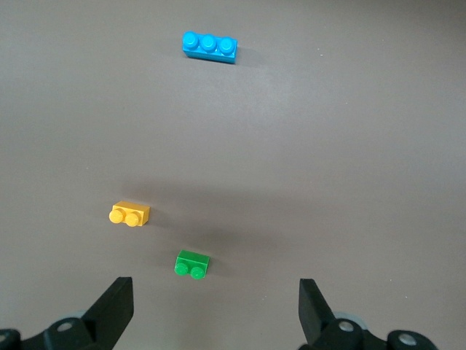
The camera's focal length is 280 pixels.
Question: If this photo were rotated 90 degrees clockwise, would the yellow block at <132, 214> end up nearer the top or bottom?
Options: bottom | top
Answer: top

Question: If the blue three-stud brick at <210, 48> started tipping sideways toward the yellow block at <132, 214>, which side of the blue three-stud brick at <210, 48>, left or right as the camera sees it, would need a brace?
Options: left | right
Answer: left

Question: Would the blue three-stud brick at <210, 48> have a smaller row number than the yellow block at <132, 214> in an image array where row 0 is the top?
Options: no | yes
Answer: yes

